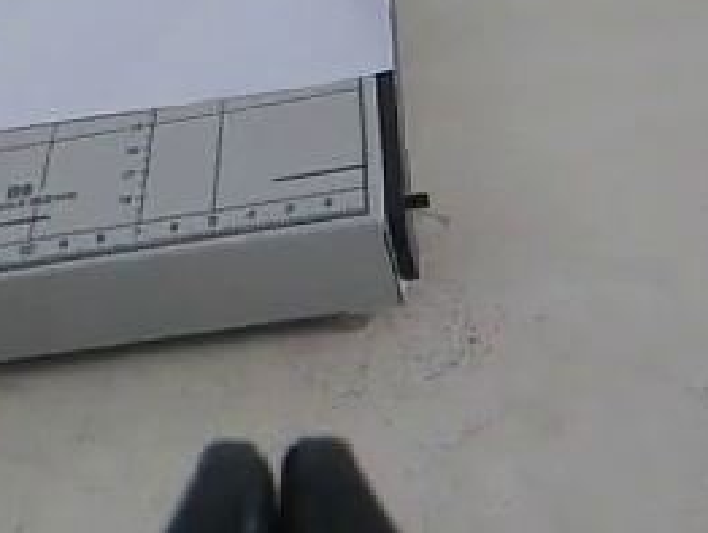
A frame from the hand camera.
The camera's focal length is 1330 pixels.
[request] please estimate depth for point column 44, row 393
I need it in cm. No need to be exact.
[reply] 36 cm.
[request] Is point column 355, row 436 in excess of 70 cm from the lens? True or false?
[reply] False.
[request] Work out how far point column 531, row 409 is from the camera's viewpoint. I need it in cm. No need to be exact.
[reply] 32 cm.
